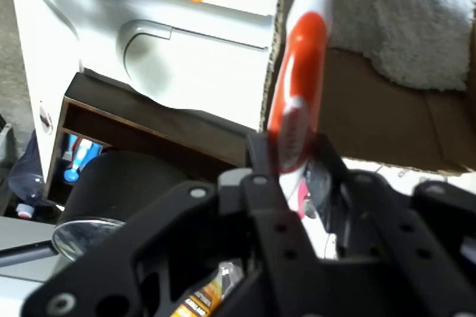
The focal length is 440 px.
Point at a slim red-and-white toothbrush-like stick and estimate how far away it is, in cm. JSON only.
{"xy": [305, 53], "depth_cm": 14.4}
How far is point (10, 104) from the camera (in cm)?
218.2
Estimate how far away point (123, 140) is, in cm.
62.2
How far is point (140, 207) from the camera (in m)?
0.553
